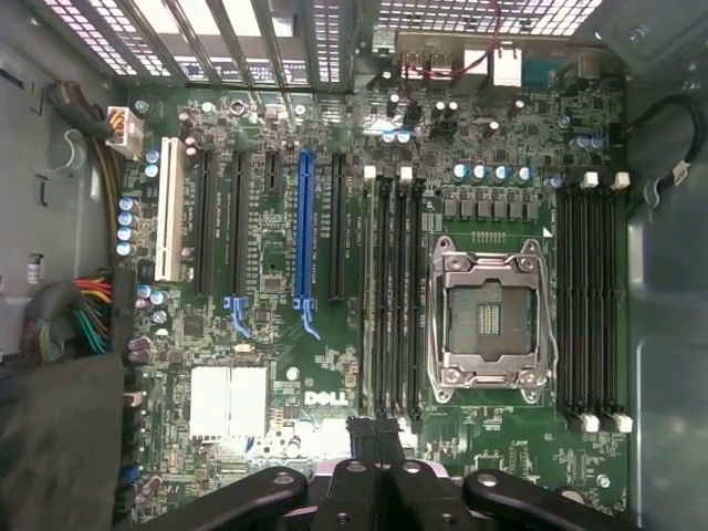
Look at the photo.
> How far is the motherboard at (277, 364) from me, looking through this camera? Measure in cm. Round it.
27
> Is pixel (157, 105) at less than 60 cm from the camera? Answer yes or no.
Yes
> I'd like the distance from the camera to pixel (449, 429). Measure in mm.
271
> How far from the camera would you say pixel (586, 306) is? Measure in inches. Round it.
11
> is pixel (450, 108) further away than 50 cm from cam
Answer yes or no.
No
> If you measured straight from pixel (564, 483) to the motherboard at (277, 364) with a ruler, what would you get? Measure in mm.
196
